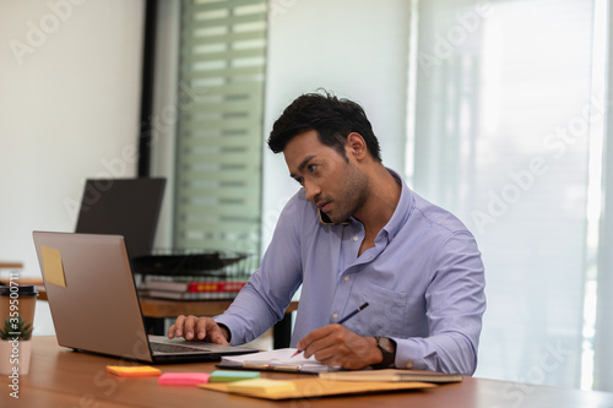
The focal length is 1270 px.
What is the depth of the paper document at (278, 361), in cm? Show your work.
Endpoints: (220, 361), (339, 368)
Real span ≈ 18.7 cm
Apparent span = √((339 − 220)² + (368 − 361)²) = 119 px
Depth = focal length × real span / apparent span = 1270 × 18.7 / 119 = 199.6 cm
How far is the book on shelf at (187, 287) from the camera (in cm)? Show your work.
Endpoints: (143, 286), (242, 287)
Real span ≈ 24.5 cm
Apparent span = √((242 − 143)² + (287 − 286)²) = 99 px
Depth = focal length × real span / apparent span = 1270 × 24.5 / 99 = 314.3 cm
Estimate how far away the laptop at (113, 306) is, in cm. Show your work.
Endpoints: (56, 337), (254, 349)
Real span ≈ 32.1 cm
Apparent span = √((254 − 56)² + (349 − 337)²) = 198 px
Depth = focal length × real span / apparent span = 1270 × 32.1 / 198 = 205.9 cm
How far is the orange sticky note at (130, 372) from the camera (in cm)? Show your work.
Endpoints: (107, 371), (161, 371)
Real span ≈ 8.2 cm
Apparent span = 161 − 107 = 54 px
Depth = focal length × real span / apparent span = 1270 × 8.2 / 54 = 192.9 cm
